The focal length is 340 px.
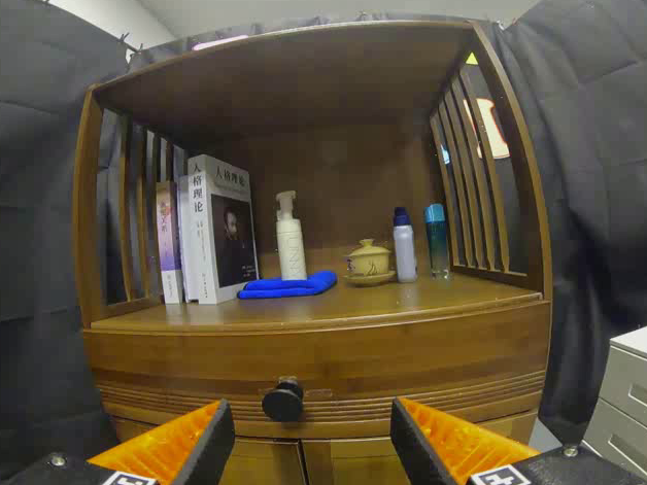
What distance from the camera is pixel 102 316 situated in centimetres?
35.7

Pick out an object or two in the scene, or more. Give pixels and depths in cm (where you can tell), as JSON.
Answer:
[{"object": "small lidded ceramic cup", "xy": [368, 262], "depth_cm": 52.6}, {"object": "countertop", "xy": [349, 302]}, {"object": "folded blue cloth", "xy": [287, 286], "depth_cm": 51.4}, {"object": "white pump bottle", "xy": [290, 238], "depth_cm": 56.4}, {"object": "round dark knob", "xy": [283, 400], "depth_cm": 26.1}]

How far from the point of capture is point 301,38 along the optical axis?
13.39 inches

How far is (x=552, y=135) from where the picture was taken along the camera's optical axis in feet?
3.208

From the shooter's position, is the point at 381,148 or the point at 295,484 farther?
the point at 381,148

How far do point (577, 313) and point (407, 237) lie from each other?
2.921ft

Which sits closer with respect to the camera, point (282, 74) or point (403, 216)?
point (282, 74)

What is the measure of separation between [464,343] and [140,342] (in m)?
0.326

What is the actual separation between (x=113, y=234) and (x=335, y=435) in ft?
3.379

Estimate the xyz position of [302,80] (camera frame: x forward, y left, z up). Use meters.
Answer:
(0.452, 0.028, 0.279)

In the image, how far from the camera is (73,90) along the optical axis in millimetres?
860

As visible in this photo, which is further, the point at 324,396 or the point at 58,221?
the point at 58,221

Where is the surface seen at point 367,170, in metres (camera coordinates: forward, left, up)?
(0.662, -0.089, 0.167)

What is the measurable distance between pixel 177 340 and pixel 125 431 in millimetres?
188

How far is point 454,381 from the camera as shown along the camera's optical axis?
0.273 metres

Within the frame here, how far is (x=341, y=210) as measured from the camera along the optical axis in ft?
2.166

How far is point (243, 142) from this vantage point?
689 mm

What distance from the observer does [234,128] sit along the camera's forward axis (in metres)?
0.609
